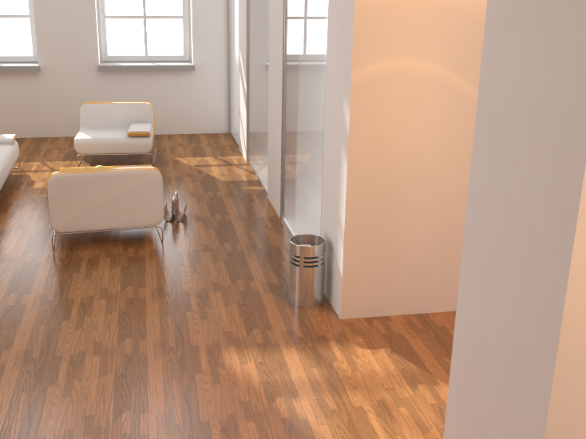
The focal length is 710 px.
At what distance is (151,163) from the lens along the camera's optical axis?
863cm

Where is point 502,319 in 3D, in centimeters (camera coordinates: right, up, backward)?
(74, -35, -253)

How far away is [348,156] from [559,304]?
2.33 meters

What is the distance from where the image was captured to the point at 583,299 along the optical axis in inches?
84.8

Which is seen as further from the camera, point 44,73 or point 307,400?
point 44,73

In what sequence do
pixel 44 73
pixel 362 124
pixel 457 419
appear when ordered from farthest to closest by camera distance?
pixel 44 73
pixel 362 124
pixel 457 419

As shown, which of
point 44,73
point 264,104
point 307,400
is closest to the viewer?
point 307,400

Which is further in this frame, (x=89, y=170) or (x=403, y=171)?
(x=89, y=170)

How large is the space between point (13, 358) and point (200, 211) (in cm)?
295

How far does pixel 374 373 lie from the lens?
407 cm

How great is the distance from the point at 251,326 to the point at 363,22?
6.60 ft

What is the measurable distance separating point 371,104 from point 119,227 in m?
2.56

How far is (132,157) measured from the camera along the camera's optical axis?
889 cm

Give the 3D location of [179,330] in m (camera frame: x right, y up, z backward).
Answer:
(-0.72, -0.71, -4.50)

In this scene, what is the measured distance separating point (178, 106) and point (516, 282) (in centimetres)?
834

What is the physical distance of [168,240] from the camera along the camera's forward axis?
6059 millimetres

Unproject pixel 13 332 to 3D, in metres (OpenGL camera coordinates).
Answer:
(-1.76, -0.71, -4.43)

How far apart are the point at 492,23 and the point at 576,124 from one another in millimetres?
618

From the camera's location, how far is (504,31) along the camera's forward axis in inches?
94.9

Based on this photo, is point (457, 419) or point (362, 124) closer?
point (457, 419)

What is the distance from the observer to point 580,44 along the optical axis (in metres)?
2.01

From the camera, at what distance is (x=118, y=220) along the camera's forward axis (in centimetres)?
579

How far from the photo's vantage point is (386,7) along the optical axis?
412 centimetres
